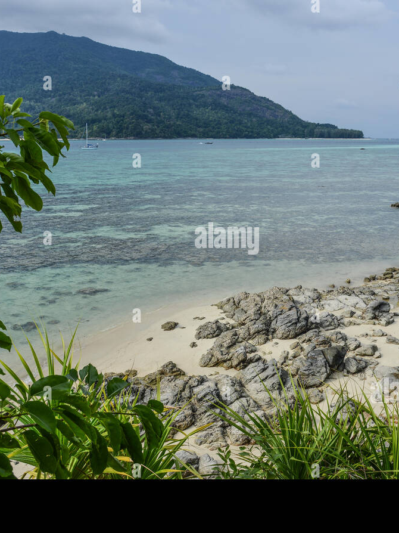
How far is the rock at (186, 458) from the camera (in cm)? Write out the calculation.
Edges: (175, 452), (199, 462)
Actual size ≈ 30.4 cm
Size in the image = √((199 - 175)² + (462 - 452)²) = 26 px
Focal length ≈ 450 px
Depth = focal length × actual size / size in the image = 450 × 30.4 / 26 = 526.2 cm
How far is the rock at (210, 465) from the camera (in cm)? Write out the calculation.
Edges: (207, 453), (207, 476)
Actual size ≈ 26.3 cm
Size in the image = 476 - 453 = 23 px
Depth = focal length × actual size / size in the image = 450 × 26.3 / 23 = 514.6 cm
